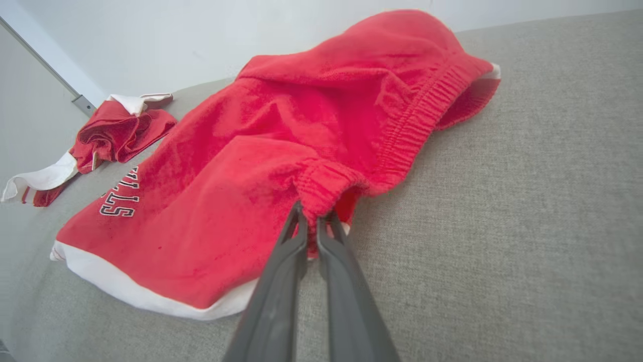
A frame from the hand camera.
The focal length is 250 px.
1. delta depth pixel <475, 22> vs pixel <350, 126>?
9.3 inches
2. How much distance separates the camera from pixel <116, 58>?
28.4 inches
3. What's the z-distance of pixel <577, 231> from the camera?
4.0 inches
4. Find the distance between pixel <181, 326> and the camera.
5.6 inches
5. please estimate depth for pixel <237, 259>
5.1 inches
